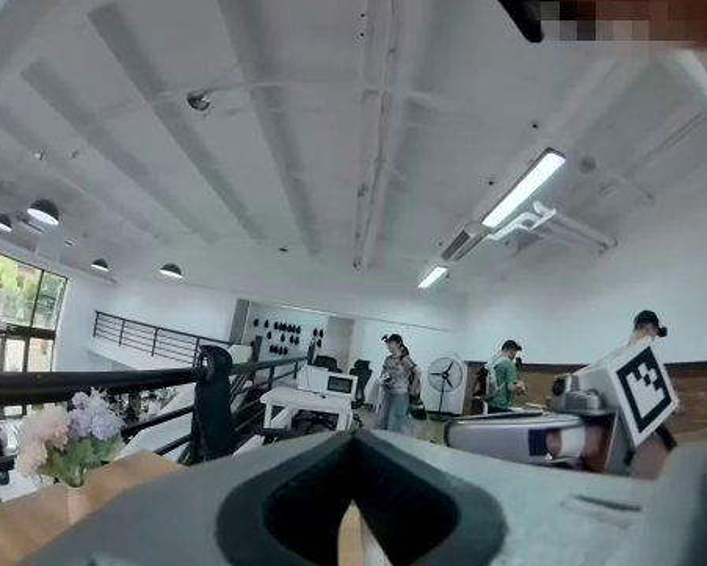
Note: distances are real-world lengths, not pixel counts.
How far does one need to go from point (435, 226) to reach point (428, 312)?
264.5cm

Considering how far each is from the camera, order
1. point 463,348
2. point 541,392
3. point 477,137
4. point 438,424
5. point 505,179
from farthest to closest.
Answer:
1. point 463,348
2. point 438,424
3. point 541,392
4. point 505,179
5. point 477,137

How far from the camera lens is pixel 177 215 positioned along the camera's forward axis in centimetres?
473.5

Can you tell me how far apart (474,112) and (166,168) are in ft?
15.412

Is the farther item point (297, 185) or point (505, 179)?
point (297, 185)

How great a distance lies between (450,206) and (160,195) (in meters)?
5.543

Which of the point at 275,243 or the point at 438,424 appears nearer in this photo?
the point at 438,424

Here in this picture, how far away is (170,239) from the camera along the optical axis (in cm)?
589.5

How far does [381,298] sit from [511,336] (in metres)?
3.110

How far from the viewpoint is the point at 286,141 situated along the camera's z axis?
2.963 metres

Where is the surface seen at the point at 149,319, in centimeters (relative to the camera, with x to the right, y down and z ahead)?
(-583.2, 84.2, 548.9)

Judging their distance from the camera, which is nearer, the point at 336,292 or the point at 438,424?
the point at 438,424

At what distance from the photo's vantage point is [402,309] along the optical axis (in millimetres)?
5904

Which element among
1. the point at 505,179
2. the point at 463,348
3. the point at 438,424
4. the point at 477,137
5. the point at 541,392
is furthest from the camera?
the point at 463,348

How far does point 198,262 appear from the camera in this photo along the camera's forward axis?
589.8cm

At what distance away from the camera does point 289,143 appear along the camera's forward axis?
117.11 inches

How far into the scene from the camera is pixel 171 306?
5626 mm

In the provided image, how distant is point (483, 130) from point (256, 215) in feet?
14.900

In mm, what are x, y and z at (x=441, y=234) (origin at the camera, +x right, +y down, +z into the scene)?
(1572, -902, 4160)

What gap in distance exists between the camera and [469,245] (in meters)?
3.052

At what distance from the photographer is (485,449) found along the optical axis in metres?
0.131

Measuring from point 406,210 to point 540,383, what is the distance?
3573 mm

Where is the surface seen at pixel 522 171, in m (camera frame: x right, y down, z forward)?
(1.887, -1.316, 2.287)
